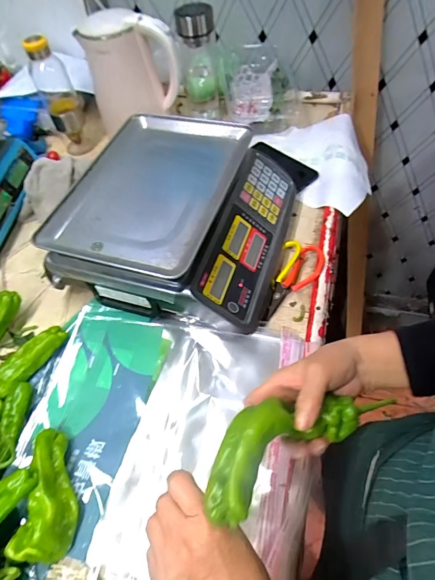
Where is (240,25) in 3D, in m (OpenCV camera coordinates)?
(0.051, -0.591, 0.826)

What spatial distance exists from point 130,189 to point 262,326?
11.58 inches

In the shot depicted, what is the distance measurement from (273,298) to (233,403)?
183 mm

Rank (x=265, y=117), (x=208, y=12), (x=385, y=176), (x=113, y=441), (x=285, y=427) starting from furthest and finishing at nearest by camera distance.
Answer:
1. (x=385, y=176)
2. (x=265, y=117)
3. (x=208, y=12)
4. (x=113, y=441)
5. (x=285, y=427)

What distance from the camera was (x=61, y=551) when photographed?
397mm

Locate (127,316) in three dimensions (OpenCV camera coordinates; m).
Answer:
(-0.139, 0.041, 0.567)

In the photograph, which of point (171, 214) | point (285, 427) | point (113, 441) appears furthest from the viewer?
point (171, 214)

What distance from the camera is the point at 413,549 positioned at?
0.253m

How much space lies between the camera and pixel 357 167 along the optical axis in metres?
0.736

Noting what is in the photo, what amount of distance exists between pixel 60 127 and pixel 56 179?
0.133 meters

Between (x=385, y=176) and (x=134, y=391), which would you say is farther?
(x=385, y=176)

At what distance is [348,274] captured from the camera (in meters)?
1.315

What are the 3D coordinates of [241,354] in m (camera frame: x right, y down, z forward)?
(0.034, 0.092, 0.526)

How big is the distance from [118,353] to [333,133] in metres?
0.603

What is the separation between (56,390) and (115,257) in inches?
8.08

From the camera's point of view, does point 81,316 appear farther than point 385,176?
No

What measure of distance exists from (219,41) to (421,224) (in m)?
0.817

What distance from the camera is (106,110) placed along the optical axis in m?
0.786

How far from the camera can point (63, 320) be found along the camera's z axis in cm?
58.8

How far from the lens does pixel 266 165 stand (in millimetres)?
642

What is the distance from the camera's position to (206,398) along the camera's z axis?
1.566ft

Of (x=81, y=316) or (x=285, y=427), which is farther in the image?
(x=81, y=316)

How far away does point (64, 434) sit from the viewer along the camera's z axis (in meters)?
0.476
